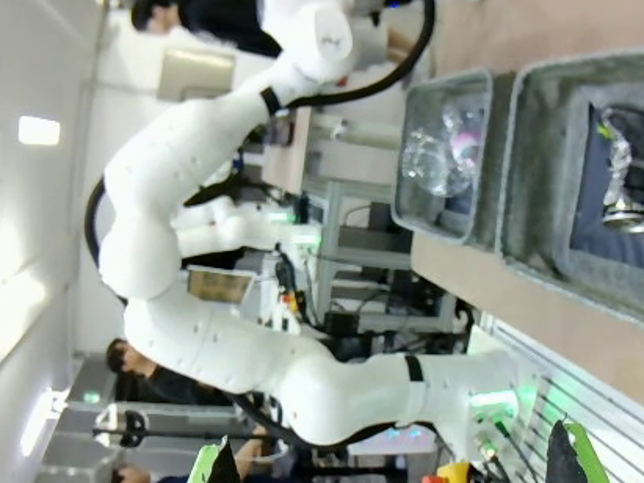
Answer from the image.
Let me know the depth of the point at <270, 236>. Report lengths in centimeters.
Roughly 235.8cm.
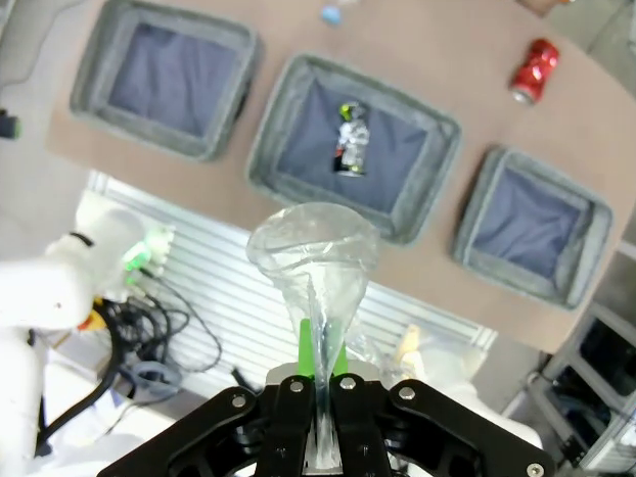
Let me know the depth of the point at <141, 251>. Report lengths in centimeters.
Roughly 76.5cm.
